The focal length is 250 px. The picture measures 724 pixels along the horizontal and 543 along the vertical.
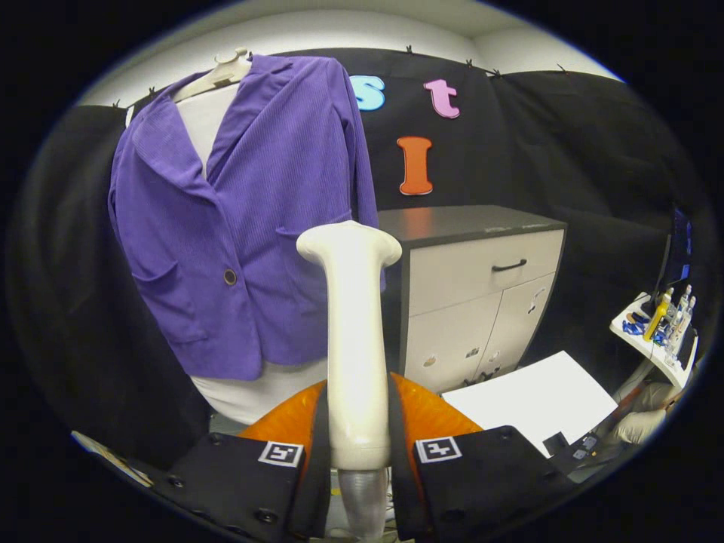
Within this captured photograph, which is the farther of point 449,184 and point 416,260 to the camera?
point 449,184

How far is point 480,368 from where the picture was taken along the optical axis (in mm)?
695

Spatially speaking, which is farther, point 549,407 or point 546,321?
point 546,321

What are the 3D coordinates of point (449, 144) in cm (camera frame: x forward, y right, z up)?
(101.4, 42.7, 72.6)

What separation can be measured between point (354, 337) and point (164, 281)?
335 mm

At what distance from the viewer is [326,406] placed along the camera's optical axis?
100mm

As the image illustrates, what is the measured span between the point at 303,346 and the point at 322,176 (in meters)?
0.298

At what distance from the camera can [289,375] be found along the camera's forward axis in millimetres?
387

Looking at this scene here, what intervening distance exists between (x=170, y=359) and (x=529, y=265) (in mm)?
1475

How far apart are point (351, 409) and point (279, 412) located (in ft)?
0.112

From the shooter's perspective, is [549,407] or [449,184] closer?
[549,407]

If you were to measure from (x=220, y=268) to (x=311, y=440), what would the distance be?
31.4 centimetres

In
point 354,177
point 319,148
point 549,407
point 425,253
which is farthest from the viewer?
point 549,407

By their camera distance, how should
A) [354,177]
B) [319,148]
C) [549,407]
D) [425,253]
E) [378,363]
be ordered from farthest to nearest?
[549,407] → [425,253] → [354,177] → [319,148] → [378,363]

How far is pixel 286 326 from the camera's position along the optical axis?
14.05 inches

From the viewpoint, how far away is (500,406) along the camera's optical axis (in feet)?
1.821

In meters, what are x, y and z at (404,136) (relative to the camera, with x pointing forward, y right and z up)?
(0.957, 0.193, 0.712)

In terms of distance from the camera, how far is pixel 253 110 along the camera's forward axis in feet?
0.859

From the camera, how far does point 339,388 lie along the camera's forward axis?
108mm

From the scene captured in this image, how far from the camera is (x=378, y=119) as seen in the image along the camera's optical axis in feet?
2.945

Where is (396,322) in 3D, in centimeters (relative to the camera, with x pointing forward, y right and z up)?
(49.1, 7.0, -11.9)

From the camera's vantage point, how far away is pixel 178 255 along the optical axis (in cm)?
29.6

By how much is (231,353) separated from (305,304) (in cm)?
16.2
